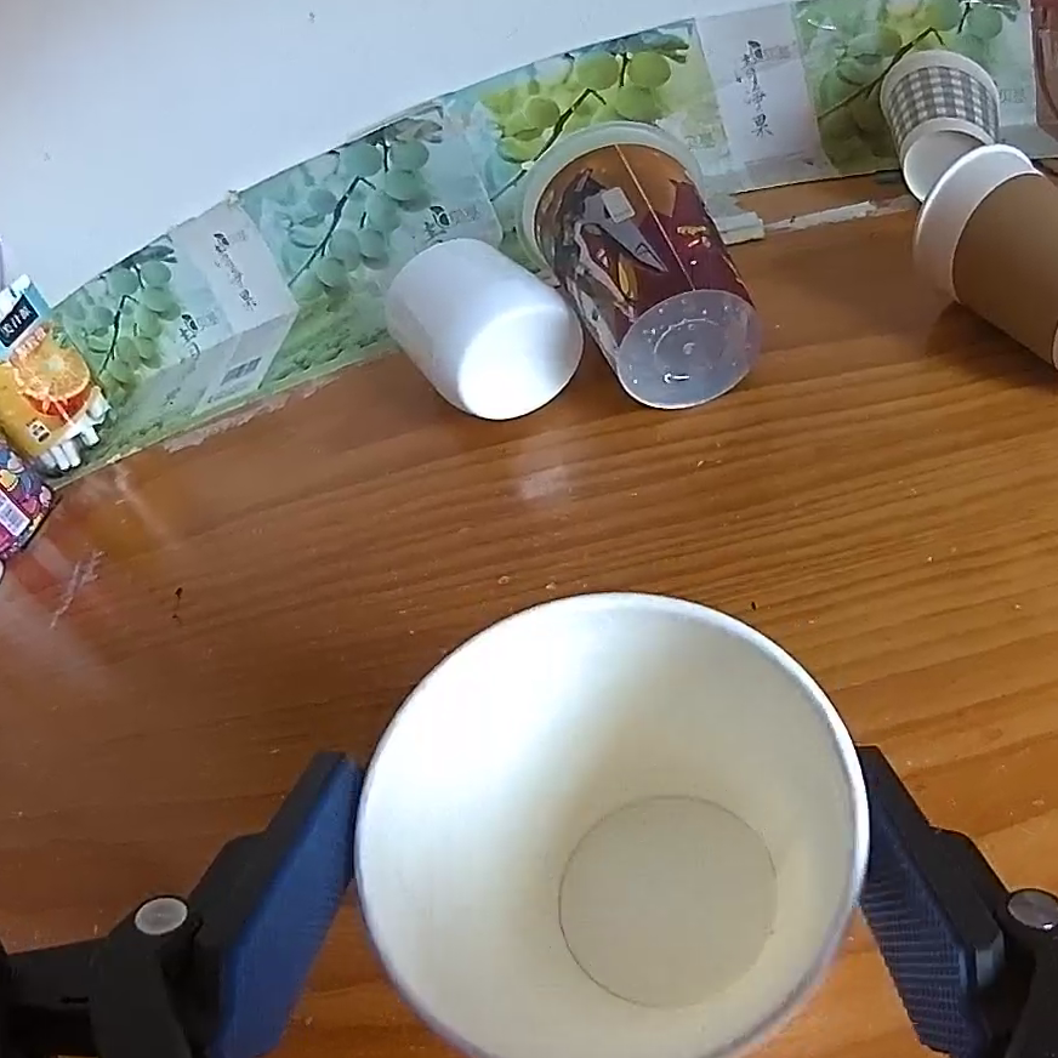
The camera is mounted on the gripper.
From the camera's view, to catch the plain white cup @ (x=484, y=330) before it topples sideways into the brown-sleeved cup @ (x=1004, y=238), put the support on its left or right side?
right

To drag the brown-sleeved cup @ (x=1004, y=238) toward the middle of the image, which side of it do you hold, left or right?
left

